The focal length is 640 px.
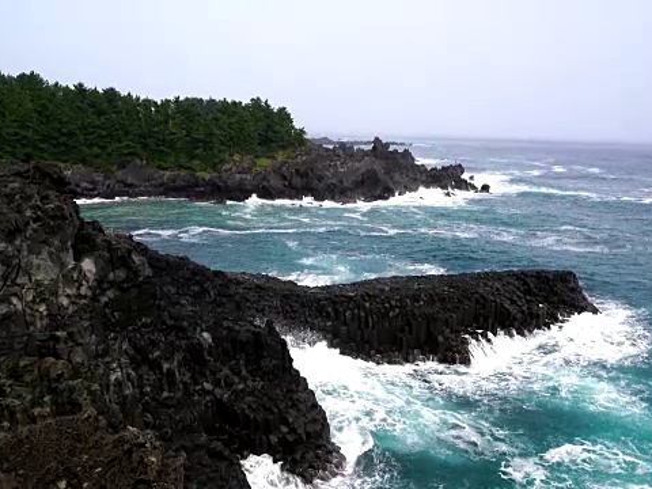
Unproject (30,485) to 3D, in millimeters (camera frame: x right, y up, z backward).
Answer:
(-7685, -6288, -17137)

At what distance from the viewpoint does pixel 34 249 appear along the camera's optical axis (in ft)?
73.9

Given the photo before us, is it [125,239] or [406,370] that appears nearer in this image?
[125,239]

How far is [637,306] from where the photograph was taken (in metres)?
47.6

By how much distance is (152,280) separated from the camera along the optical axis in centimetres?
2787

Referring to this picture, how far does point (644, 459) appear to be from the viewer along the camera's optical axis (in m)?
27.1

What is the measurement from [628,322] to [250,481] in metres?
30.9

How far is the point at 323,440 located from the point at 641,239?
191 feet

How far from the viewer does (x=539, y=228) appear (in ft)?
256

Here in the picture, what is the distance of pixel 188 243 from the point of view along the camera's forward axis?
66.0 m

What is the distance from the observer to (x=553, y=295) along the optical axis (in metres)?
44.4

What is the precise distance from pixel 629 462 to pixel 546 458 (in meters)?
3.52

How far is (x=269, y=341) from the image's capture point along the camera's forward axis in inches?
1156

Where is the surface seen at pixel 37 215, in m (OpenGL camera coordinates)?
(-10.15, 1.03, -23.15)

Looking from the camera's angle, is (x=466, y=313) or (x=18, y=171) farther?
(x=466, y=313)

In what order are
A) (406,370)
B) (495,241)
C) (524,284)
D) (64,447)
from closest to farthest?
(64,447)
(406,370)
(524,284)
(495,241)

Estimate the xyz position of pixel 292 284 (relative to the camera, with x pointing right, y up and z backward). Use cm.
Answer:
(-209, -255, -4083)

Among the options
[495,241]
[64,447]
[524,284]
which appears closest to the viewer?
[64,447]

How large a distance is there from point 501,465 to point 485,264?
3296 centimetres

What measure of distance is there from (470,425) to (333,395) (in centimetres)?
694

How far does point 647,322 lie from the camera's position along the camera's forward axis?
43920 millimetres

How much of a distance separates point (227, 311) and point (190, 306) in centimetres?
224

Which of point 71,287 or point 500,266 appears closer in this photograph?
point 71,287
